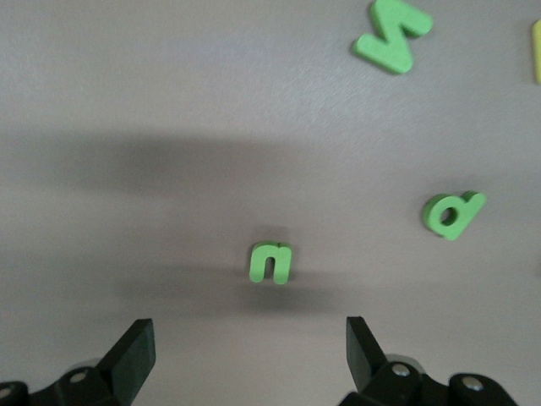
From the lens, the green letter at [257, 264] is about 19.0 centimeters away.
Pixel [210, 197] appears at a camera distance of 18.8 centimeters.
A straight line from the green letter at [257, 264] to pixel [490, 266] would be 14.8 centimeters long.
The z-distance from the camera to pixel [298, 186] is 18.9 centimeters.
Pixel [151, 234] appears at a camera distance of 19.1 centimeters.
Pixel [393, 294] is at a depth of 20.7 centimeters.
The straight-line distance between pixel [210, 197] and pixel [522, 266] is 20.0 centimeters.
